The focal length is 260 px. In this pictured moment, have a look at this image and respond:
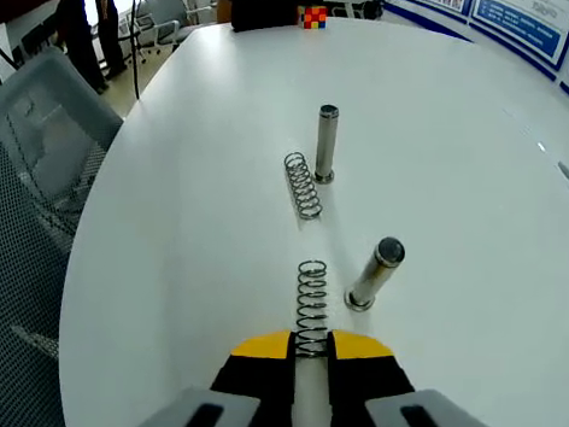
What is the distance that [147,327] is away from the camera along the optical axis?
0.125 metres

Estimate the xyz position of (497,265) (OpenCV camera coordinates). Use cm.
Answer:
(15.1, 3.9, 13.3)

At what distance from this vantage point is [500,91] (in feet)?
1.067

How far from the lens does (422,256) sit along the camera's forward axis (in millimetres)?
144

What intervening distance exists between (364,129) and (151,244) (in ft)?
0.671

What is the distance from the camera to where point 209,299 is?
0.136m

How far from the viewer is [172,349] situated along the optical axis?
0.118 metres

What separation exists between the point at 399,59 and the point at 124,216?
0.458 m

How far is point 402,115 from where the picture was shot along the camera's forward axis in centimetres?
23.8

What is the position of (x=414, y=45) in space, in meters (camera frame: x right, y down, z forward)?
(0.284, -0.389, 0.432)

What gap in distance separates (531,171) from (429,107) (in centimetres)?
15.1

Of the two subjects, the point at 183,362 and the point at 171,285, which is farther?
the point at 171,285

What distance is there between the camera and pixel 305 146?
209 mm

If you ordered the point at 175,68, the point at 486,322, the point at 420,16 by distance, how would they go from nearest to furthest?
the point at 486,322 < the point at 175,68 < the point at 420,16

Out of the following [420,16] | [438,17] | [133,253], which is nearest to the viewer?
[133,253]

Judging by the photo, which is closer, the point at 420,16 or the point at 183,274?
the point at 183,274

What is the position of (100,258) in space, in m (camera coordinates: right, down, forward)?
(-0.139, 0.033, 0.153)

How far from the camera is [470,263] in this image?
137mm

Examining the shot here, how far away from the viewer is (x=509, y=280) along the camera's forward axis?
0.408ft

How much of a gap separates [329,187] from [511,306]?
0.162 meters

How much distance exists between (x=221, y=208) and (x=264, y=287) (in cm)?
6.6

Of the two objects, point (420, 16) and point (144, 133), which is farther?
point (420, 16)

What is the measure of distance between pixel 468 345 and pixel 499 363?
31mm
